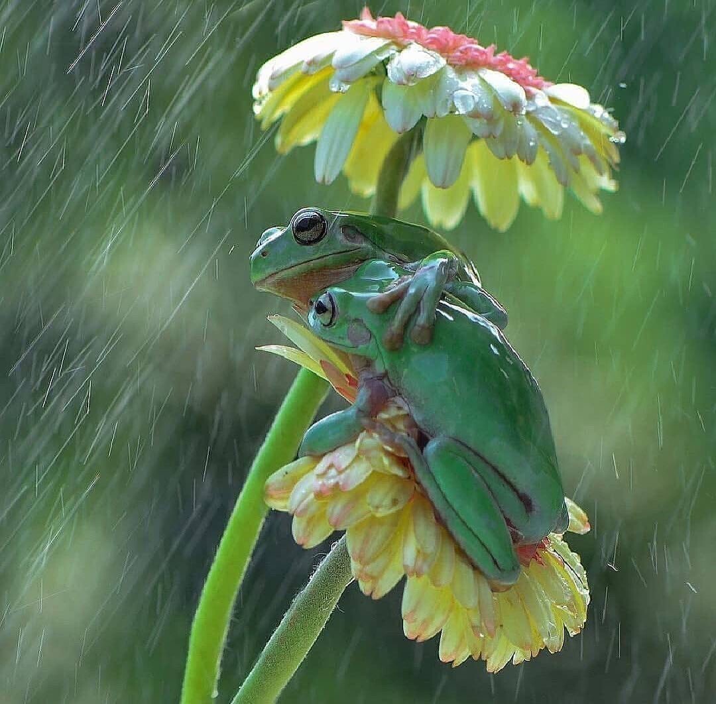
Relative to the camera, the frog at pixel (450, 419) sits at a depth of 31 cm.
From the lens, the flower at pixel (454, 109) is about 34 cm away.
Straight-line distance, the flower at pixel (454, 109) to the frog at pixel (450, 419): 7 cm.
